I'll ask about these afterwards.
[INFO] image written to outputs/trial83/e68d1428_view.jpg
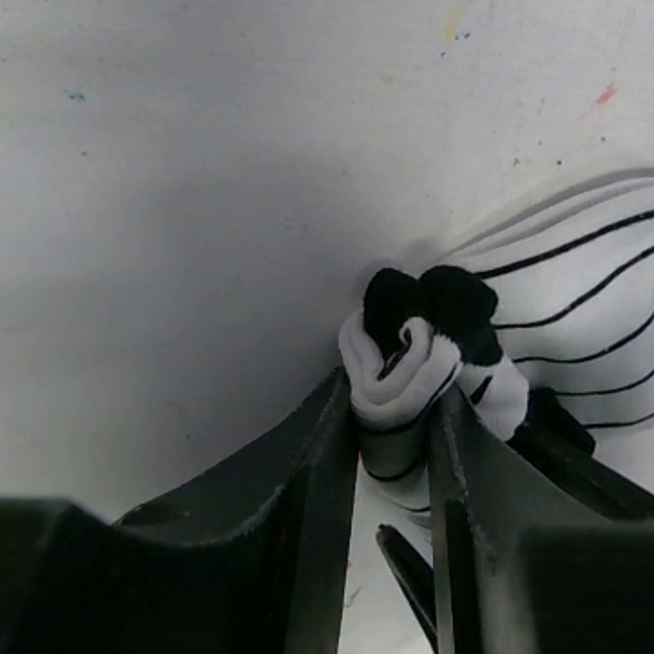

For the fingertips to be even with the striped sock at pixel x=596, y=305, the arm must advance 27mm.
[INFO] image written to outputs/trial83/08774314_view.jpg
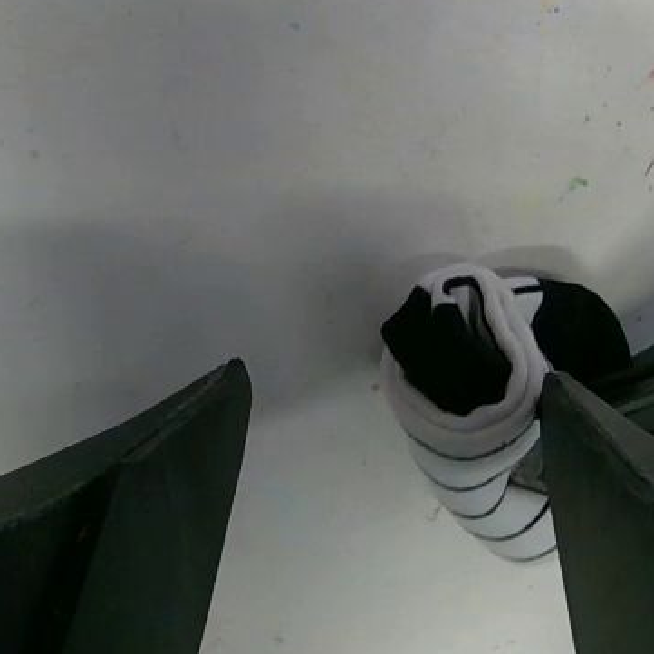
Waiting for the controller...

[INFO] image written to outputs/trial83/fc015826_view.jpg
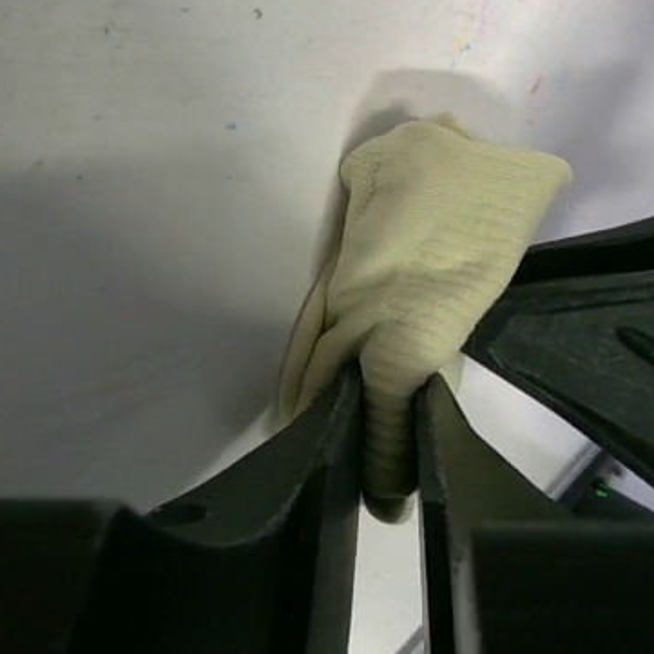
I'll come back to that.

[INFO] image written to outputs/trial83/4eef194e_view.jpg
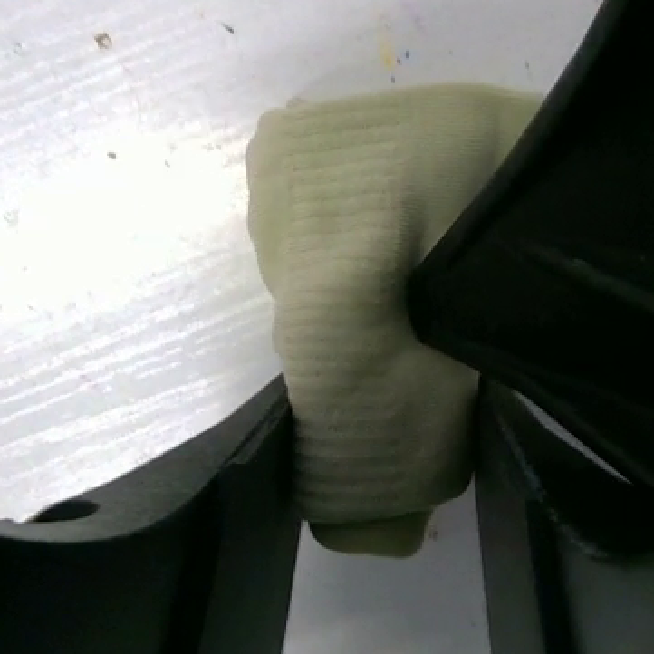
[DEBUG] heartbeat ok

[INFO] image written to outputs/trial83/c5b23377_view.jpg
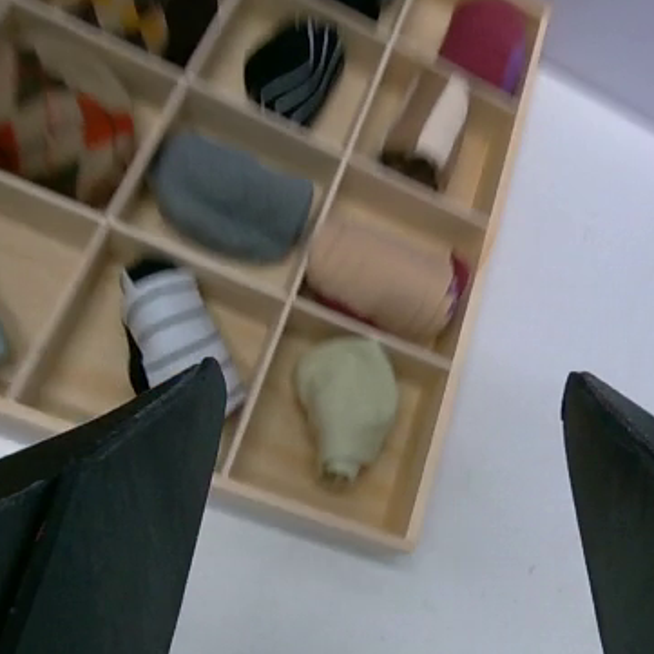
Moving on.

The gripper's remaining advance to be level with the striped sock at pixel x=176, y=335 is 146mm.
